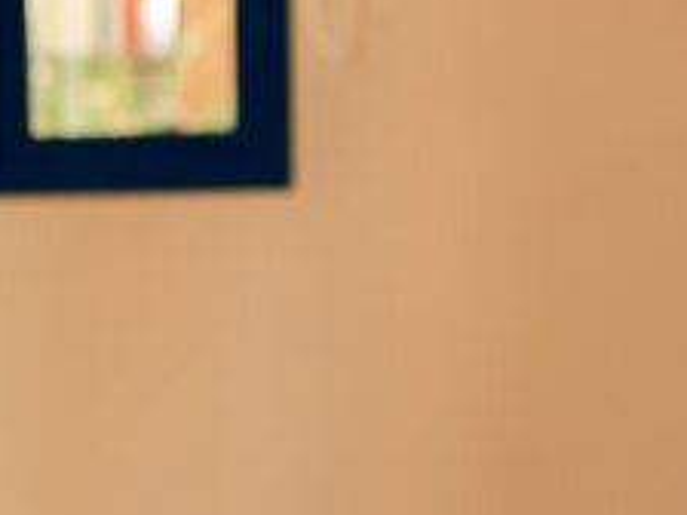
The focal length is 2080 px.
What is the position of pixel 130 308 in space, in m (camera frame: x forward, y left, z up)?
(2.49, 0.25, -0.06)

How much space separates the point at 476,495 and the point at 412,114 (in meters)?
0.46

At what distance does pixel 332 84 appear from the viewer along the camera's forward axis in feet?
8.15

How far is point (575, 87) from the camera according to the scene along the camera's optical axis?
2.48 m

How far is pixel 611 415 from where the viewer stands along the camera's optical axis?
2467mm

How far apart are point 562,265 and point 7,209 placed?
2.19ft

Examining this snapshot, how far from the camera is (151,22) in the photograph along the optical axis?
8.69ft

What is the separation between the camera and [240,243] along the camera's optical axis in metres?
2.49

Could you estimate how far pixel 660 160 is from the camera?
247 cm

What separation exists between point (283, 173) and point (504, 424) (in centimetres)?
40

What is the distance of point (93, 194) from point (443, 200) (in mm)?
421

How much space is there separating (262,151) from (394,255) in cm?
21

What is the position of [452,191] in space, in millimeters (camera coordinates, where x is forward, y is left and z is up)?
(2478, -130, 79)

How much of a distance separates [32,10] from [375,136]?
49 centimetres

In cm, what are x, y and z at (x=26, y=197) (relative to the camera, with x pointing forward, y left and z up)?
(251, 38, 7)

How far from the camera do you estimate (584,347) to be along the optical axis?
8.09 feet

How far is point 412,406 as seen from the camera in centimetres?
248

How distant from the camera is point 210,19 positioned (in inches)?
103
